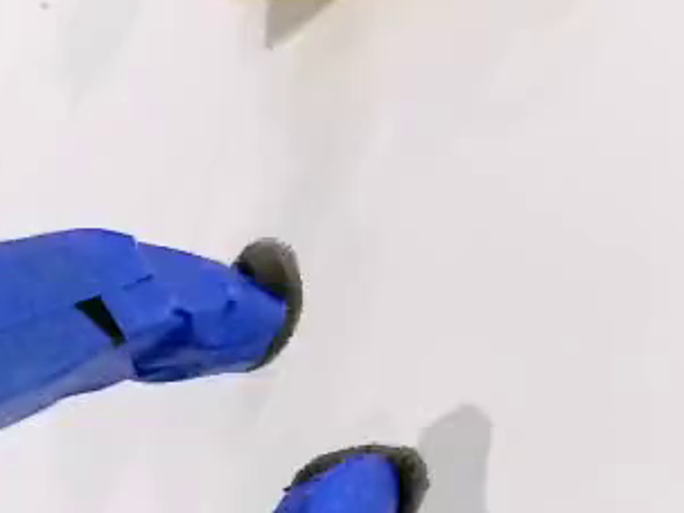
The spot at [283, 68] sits 11.3 in from the camera.
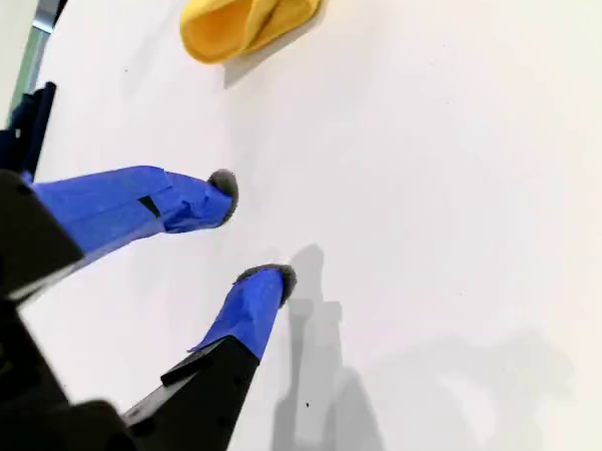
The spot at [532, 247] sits 4.9 in from the camera.
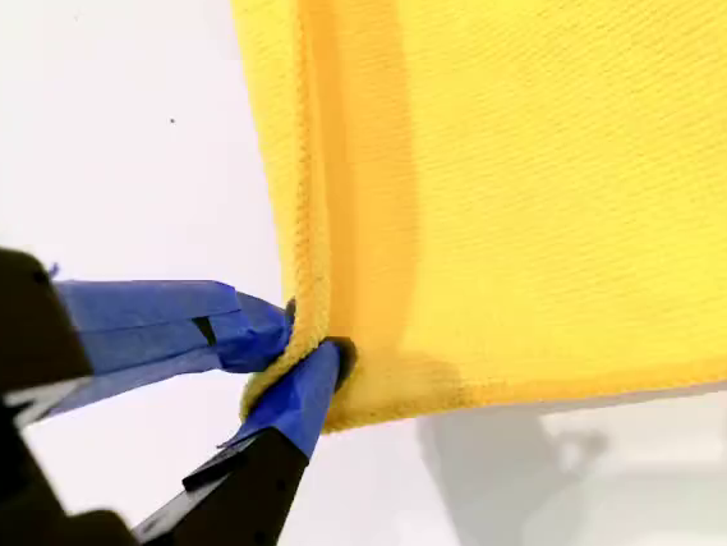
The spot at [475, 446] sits 7.9 in from the camera.
